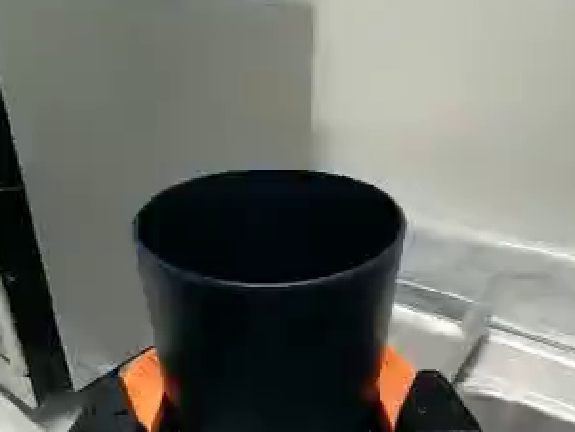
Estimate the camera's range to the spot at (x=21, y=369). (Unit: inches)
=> ~12.2 in
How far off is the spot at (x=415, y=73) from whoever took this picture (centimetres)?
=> ~53.8 cm
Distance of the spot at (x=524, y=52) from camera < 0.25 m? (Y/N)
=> N
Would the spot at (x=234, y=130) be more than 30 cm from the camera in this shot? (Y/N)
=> Y
